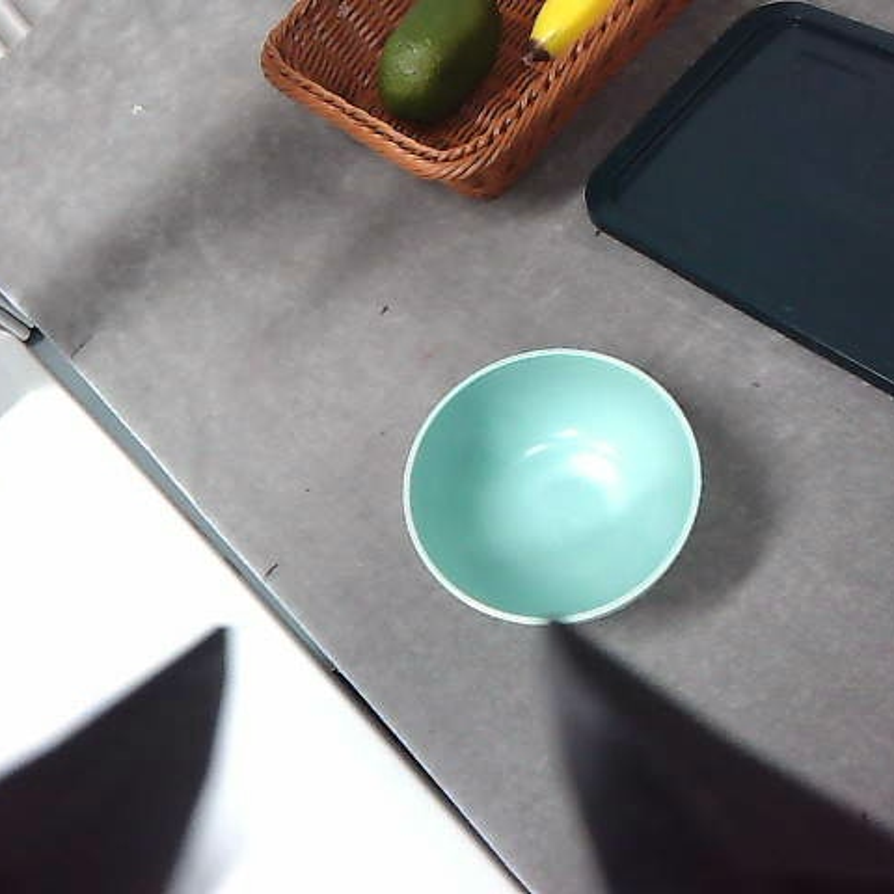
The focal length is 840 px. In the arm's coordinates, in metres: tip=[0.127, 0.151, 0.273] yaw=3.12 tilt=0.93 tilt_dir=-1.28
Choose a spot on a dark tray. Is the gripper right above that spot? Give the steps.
Dark tray: at (792, 177)
Spot straight below the gripper: (627, 808)
Error right in the image ~ 0.117 m
Error up in the image ~ 0.283 m
Image right, in the arm's axes = (cos(yaw), sin(yaw)) = (cos(3.12), sin(3.12)) = (-1.000, 0.022)
Image up, in the arm's axes = (-sin(yaw), cos(yaw)) = (-0.022, -1.000)
Move = error right * image right + error up * image up = 0.117 * (-1.000, 0.022) + 0.283 * (-0.022, -1.000) = (-0.123, -0.280) m
Goal = tip + move = (0.127, 0.151) + (-0.123, -0.280) = (0.004, -0.129) m
Distance to move = sqrt((-0.123)**2 + (-0.280)**2) = 0.306 m
Lined up (within 0.02 m)? 0.306 >= 0.02, so no
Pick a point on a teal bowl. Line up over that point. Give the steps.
Teal bowl: at (552, 488)
Spot straight below the gripper: (627, 808)
Error right in the image ~ -0.014 m
Error up in the image ~ 0.136 m
Image right, in the arm's axes = (cos(yaw), sin(yaw)) = (cos(3.12), sin(3.12)) = (-1.000, 0.022)
Image up, in the arm's axes = (-sin(yaw), cos(yaw)) = (-0.022, -1.000)
Move = error right * image right + error up * image up = -0.014 * (-1.000, 0.022) + 0.136 * (-0.022, -1.000) = (0.011, -0.136) m
Goal = tip + move = (0.127, 0.151) + (0.011, -0.136) = (0.138, 0.015) m
Distance to move = sqrt(0.011**2 + (-0.136)**2) = 0.136 m
Already lined up (within 0.02 m)? 0.136 >= 0.02, so no
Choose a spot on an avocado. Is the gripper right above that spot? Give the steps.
Avocado: at (440, 51)
Spot straight below the gripper: (627, 808)
Error right in the image ~ -0.041 m
Error up in the image ~ 0.373 m
Image right, in the arm's axes = (cos(yaw), sin(yaw)) = (cos(3.12), sin(3.12)) = (-1.000, 0.022)
Image up, in the arm's axes = (-sin(yaw), cos(yaw)) = (-0.022, -1.000)
Move = error right * image right + error up * image up = -0.041 * (-1.000, 0.022) + 0.373 * (-0.022, -1.000) = (0.033, -0.374) m
Goal = tip + move = (0.127, 0.151) + (0.033, -0.374) = (0.160, -0.223) m
Distance to move = sqrt(0.033**2 + (-0.374)**2) = 0.375 m
Lined up (within 0.02 m)? 0.375 >= 0.02, so no
